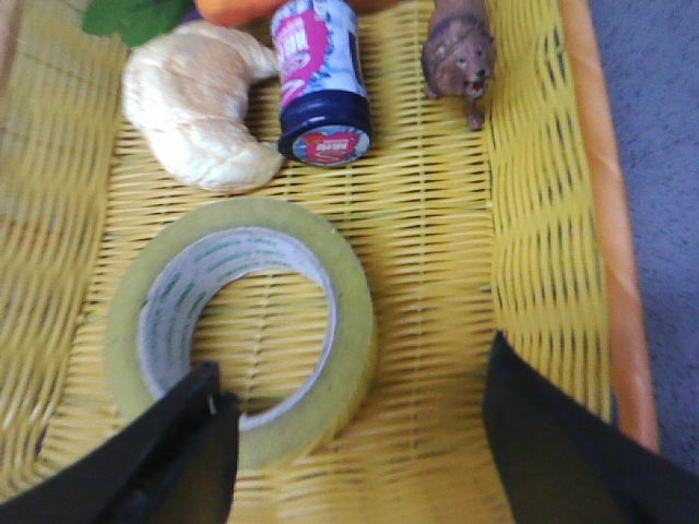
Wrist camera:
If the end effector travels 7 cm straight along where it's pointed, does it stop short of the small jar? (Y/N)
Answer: Y.
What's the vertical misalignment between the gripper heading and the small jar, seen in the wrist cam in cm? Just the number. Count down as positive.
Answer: -4.2
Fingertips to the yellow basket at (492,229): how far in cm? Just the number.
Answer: 17.8
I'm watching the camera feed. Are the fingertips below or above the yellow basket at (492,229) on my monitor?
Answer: Below.
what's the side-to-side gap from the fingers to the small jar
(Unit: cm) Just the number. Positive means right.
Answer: -1.5
